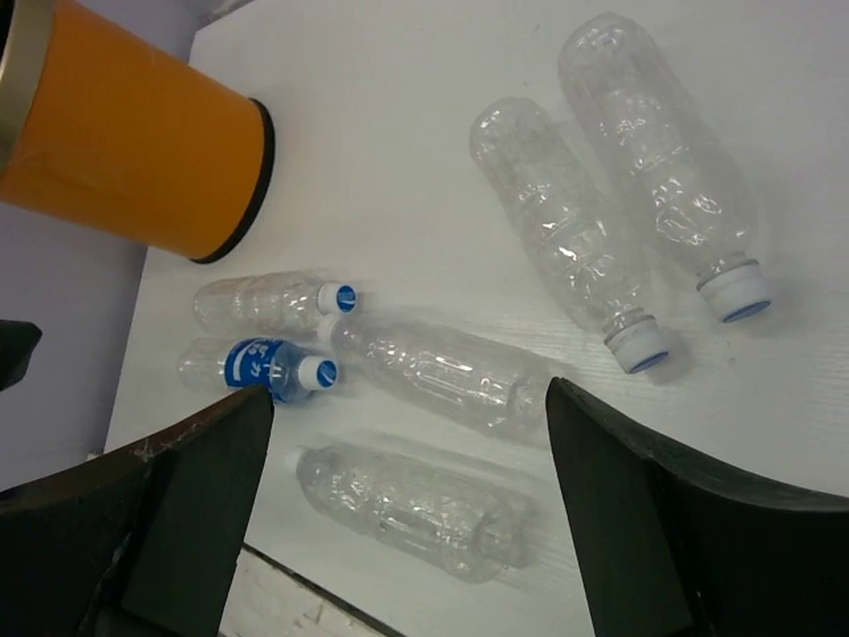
Q1. Does the white cap seen at x=735, y=292 appear somewhere other than right of the photo's centre?
A1. No.

Q2. With y measured upward from the image's bottom edge, is the y of the white cap seen at x=735, y=292 greater than the y of the bottle seen at x=685, y=189?
A2. No.

